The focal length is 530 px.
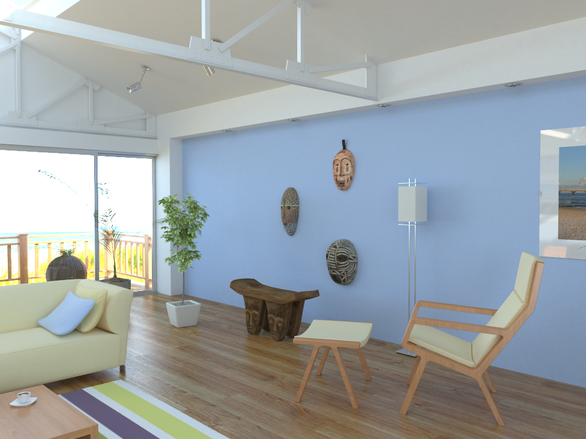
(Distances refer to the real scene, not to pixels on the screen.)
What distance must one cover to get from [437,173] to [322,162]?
1.38 meters

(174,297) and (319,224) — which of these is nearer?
(319,224)

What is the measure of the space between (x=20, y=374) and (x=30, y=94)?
4166 millimetres

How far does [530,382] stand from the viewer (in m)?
3.91

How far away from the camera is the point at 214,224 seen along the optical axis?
704cm

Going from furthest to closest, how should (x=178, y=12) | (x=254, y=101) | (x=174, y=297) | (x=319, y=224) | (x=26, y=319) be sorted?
(x=174, y=297)
(x=254, y=101)
(x=319, y=224)
(x=178, y=12)
(x=26, y=319)

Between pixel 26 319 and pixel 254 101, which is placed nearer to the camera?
pixel 26 319

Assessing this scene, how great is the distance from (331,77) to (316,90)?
23cm

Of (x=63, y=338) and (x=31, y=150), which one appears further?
(x=31, y=150)

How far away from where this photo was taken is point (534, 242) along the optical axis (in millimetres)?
4022

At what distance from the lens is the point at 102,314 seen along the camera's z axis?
4033mm

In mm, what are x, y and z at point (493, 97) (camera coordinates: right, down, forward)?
(1588, -969, 4221)

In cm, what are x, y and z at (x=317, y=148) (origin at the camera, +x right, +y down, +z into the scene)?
(26, -75, 564)

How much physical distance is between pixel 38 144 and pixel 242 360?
397 centimetres

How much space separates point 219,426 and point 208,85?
4139 mm

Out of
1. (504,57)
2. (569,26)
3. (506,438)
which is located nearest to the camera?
(506,438)

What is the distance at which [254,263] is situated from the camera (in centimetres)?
645

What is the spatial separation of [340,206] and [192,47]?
2.47m

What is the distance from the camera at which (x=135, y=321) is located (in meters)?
5.89

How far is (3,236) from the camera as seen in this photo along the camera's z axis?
6.35 meters

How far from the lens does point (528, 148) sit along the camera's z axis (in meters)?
4.03

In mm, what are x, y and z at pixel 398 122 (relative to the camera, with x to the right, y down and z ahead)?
(964, -889, 4886)

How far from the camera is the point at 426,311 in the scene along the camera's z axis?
4722 mm
